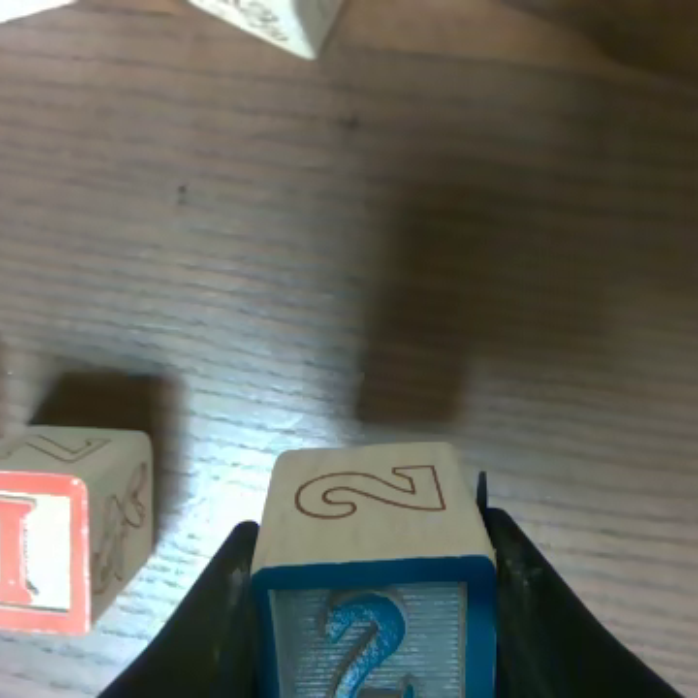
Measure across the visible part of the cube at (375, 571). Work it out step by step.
Real size ≈ 2.9 cm
Opposite edges: (253, 571), (495, 571)
Apparent size = 495 − 253 = 242 px
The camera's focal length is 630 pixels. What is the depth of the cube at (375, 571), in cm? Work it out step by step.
Depth = focal length × real size ÷ apparent size = 630 × 2.9 ÷ 242 = 7.5 cm
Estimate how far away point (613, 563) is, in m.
0.136
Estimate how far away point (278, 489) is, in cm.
9.2
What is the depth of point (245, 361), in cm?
13.6
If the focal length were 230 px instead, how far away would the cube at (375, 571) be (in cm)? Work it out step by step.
Depth = focal length × real size ÷ apparent size = 230 × 2.9 ÷ 242 = 2.8 cm
